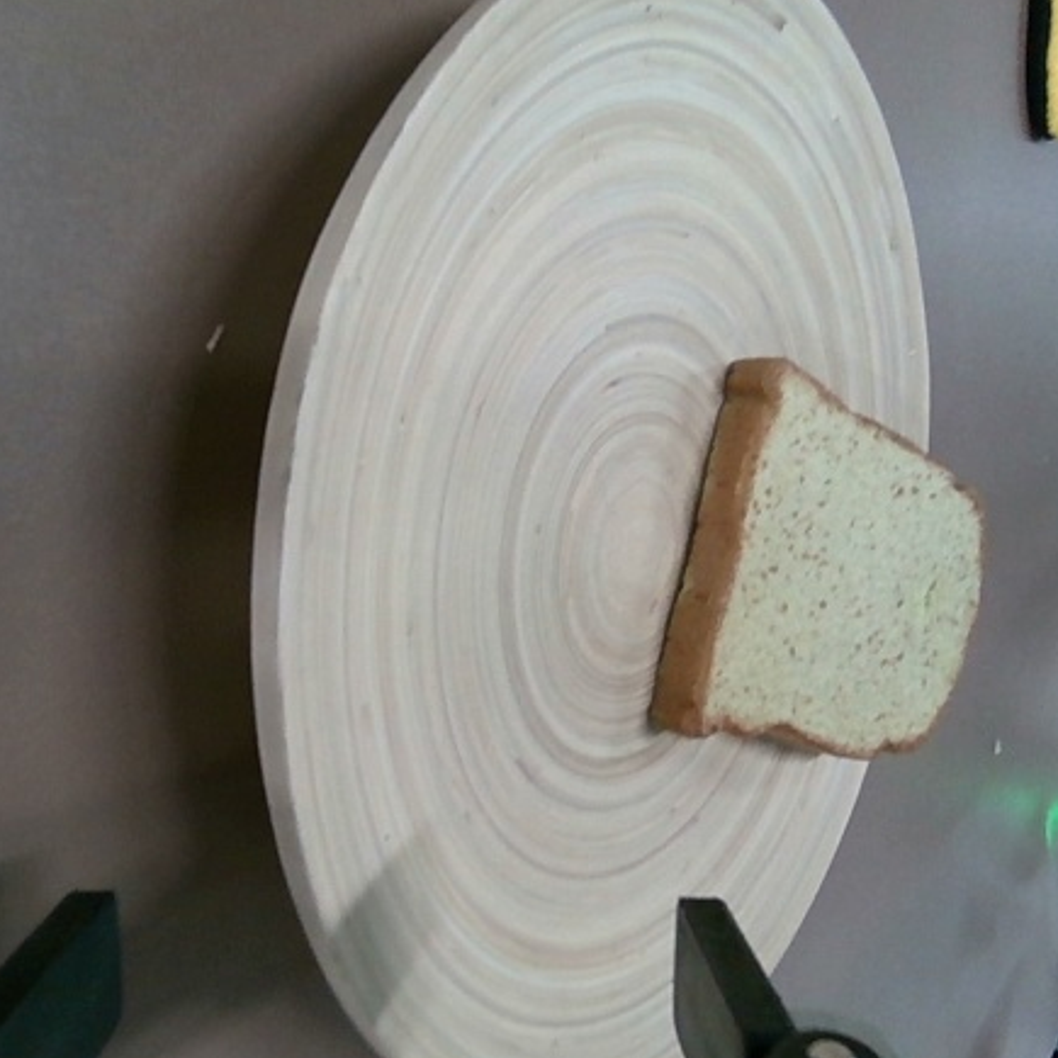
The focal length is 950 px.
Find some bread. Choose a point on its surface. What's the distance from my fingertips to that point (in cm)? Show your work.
Where the fingertips would meet: at (400, 916), depth ≈ 16.4 cm
Bread: at (823, 616), depth ≈ 30.0 cm
Ahead = object depth − fingertip depth = 30.0 − 16.4 = 13.6 cm
Right of the fingertips ≈ 12.6 cm
Down from the fingertips ≈ -4.4 cm
Total distance = √(ahead² + right² + down²) = √(13.6² + 12.6² + (-4.4)²) = 19.1 cm
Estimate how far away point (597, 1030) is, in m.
0.247
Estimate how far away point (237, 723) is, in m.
0.190
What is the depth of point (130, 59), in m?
0.156
